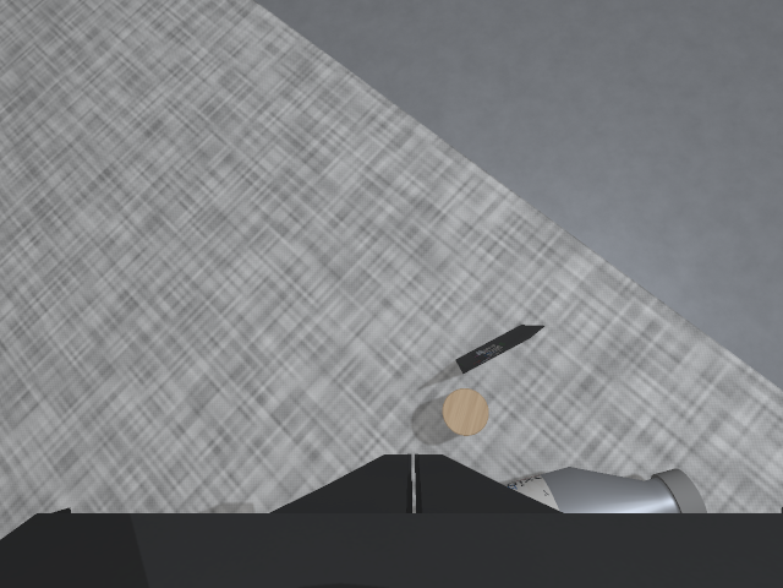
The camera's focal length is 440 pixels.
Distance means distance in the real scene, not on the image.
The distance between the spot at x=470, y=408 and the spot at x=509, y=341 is 4.9 centimetres.
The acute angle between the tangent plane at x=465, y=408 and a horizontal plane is 0°.
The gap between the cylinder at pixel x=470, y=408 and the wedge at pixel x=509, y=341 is 1.1 centimetres.
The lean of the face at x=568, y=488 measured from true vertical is 37°.
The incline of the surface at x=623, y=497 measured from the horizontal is 41°.
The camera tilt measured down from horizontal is 74°.
